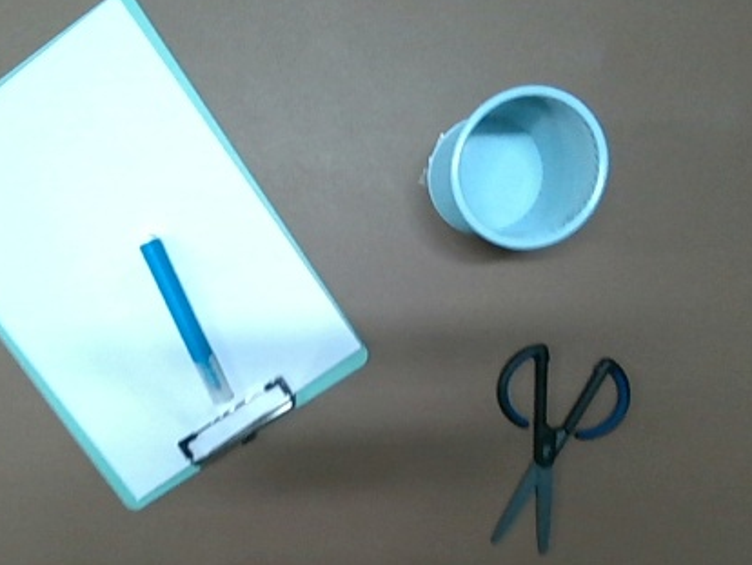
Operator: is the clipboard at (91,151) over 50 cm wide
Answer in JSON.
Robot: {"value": false}
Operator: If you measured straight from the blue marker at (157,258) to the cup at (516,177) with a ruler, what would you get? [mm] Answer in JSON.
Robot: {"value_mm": 259}
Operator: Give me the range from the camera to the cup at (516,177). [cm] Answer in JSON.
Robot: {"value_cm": 49.0}
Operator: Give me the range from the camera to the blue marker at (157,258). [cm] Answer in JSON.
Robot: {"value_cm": 49.6}
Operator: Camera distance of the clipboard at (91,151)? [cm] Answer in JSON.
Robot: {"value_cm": 49.7}
